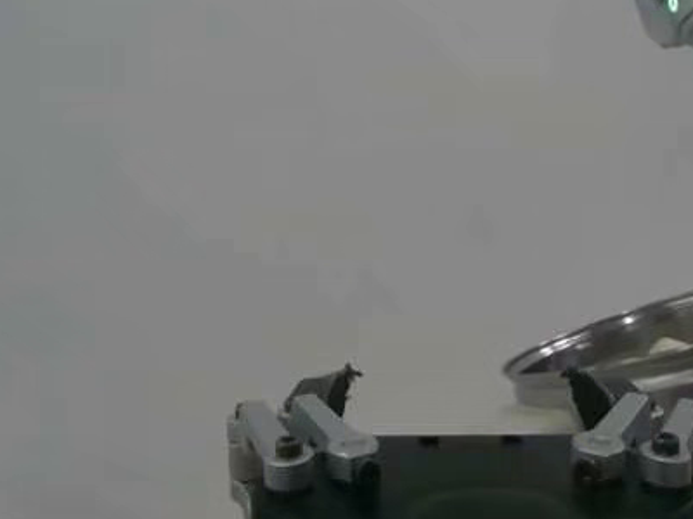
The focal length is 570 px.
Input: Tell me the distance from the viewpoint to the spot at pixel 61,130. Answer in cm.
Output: The estimated depth of the spot at pixel 61,130 from the camera is 72.1 centimetres.
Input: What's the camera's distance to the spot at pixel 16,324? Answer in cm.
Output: From the viewpoint of this photo, the spot at pixel 16,324 is 68.9 centimetres away.
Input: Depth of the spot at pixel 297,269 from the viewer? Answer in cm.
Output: The spot at pixel 297,269 sits 72.4 centimetres from the camera.
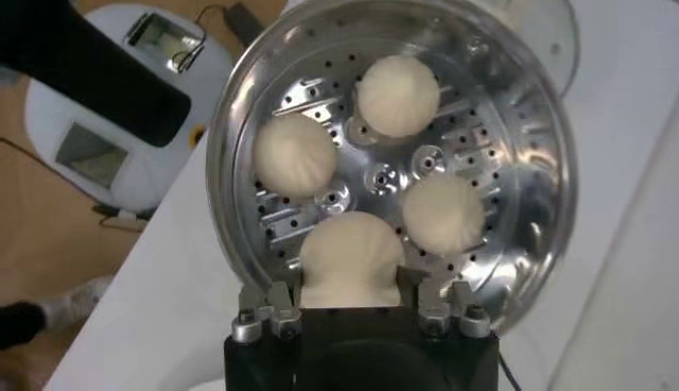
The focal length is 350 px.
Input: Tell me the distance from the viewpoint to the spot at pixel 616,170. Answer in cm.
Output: The estimated depth of the spot at pixel 616,170 from the camera is 53.2 centimetres.
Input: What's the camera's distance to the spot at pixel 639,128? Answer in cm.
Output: From the viewpoint of this photo, the spot at pixel 639,128 is 54.3 centimetres away.
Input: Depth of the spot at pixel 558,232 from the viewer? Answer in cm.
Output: The spot at pixel 558,232 sits 27.0 centimetres from the camera.
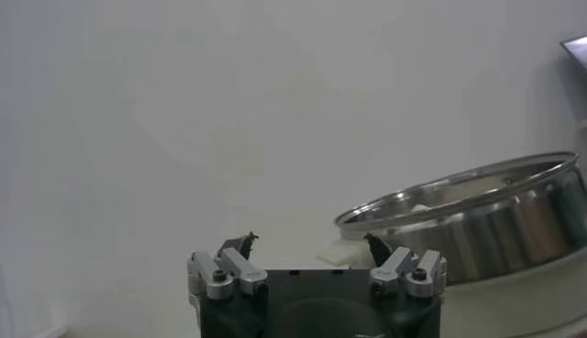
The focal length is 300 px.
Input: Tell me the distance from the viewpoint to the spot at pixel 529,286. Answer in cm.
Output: The estimated depth of the spot at pixel 529,286 from the camera is 24.8 centimetres.
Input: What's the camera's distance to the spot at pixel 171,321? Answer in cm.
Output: From the viewpoint of this photo, the spot at pixel 171,321 is 65.1 centimetres away.
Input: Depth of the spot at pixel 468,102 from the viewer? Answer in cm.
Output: The spot at pixel 468,102 sits 87.2 centimetres from the camera.
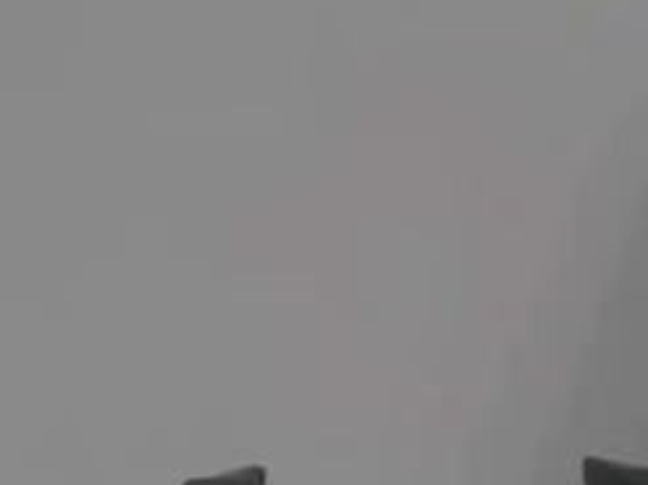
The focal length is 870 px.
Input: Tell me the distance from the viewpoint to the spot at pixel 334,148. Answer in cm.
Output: The estimated depth of the spot at pixel 334,148 from the camera is 57.4 centimetres.
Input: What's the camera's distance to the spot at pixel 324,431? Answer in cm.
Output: From the viewpoint of this photo, the spot at pixel 324,431 is 54.9 centimetres away.
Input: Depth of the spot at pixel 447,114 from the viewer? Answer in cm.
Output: The spot at pixel 447,114 sits 59.5 centimetres from the camera.
